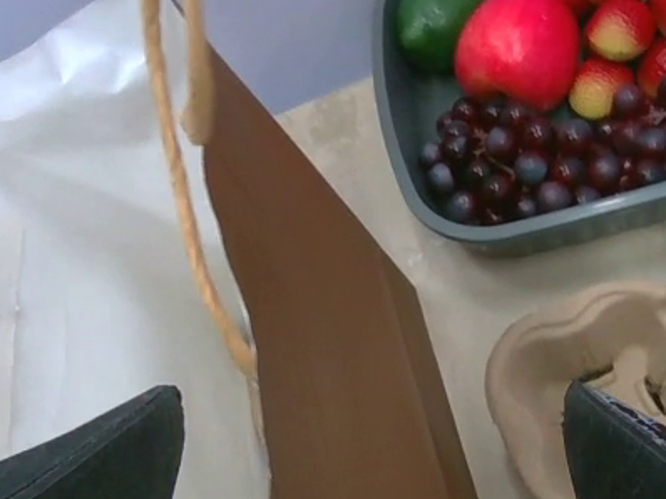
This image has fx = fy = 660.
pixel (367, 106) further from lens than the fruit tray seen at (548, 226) yes
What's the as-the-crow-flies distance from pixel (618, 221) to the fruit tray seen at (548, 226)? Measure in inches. About 2 inches.
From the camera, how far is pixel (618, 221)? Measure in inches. It's roughly 15 inches from the lens.
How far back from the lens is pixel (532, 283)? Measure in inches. 16 inches.
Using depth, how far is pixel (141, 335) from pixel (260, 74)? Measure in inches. Around 16 inches.
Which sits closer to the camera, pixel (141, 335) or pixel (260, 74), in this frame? The closer one is pixel (141, 335).
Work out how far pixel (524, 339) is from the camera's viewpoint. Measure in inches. Roughly 13 inches.
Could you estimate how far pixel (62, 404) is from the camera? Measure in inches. I'd say 8 inches.
